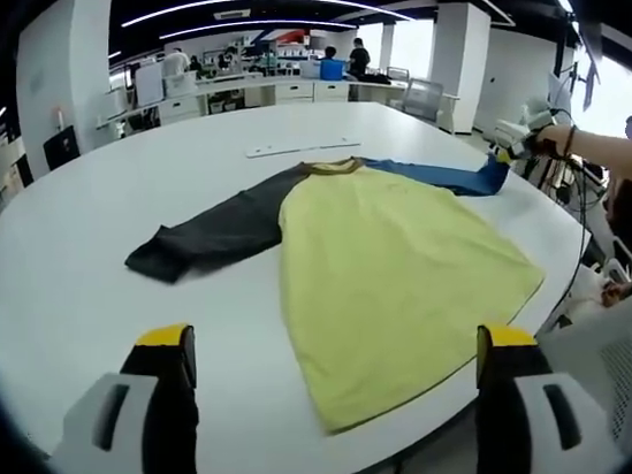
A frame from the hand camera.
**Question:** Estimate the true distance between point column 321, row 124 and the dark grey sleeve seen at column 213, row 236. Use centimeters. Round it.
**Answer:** 59

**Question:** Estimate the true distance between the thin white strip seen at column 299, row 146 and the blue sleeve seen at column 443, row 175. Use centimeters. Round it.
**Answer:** 35

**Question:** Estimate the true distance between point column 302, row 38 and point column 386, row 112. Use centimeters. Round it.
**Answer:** 623

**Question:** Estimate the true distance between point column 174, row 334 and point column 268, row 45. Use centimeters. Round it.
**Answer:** 631

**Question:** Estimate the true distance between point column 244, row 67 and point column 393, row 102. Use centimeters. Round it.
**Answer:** 404

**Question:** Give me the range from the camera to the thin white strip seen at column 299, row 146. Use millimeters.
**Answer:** 573

